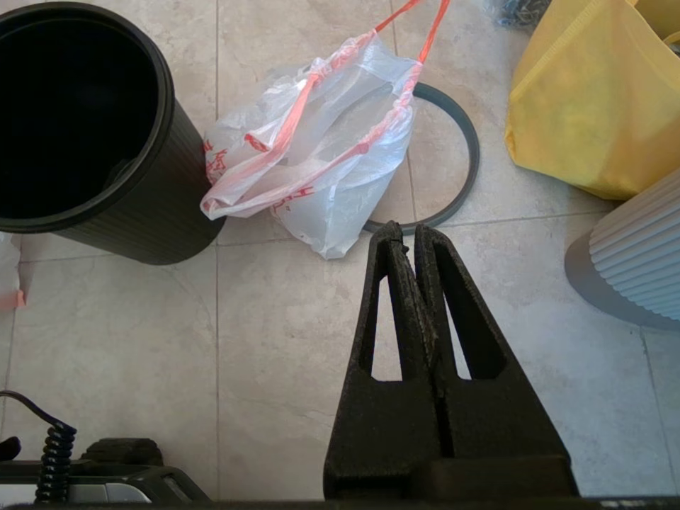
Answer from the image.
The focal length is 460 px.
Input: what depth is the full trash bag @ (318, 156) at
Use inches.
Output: Approx. 21.8 inches.
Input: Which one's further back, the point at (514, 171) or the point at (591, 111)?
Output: The point at (514, 171).
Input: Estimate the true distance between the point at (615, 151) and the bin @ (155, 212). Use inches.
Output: Approx. 21.3 inches.
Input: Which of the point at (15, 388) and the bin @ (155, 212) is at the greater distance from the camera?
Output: The point at (15, 388).
